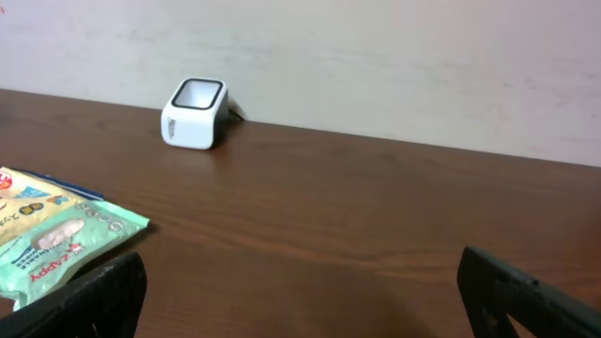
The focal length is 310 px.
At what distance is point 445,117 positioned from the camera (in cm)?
54.4

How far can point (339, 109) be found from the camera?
563mm

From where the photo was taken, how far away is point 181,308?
0.258m

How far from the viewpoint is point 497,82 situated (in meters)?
0.505

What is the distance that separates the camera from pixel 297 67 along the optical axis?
53.6cm

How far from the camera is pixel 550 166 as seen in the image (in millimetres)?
538

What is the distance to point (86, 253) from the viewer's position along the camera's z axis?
0.890 ft

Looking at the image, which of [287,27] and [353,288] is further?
[287,27]

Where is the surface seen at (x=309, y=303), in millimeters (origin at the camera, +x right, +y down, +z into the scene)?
(8, 120, 274)

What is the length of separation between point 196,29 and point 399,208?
44.8 cm

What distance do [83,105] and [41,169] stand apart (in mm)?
248

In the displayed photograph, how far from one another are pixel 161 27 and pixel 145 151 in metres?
0.231

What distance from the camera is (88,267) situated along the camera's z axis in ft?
0.937

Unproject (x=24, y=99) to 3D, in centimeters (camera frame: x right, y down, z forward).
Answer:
(-55.9, -14.0, 60.9)

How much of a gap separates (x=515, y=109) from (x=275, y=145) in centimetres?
41.2

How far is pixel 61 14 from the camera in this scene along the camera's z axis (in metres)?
0.552

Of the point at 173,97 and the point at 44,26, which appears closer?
the point at 173,97

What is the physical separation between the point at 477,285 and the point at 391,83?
488 millimetres

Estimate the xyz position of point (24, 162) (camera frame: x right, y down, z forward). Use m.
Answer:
(-0.388, -0.009, 0.423)

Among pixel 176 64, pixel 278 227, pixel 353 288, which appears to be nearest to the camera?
pixel 353 288

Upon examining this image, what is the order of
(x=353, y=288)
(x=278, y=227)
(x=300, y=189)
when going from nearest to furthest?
1. (x=353, y=288)
2. (x=278, y=227)
3. (x=300, y=189)

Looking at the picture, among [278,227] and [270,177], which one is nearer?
[278,227]

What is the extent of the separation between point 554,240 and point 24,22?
92.6cm
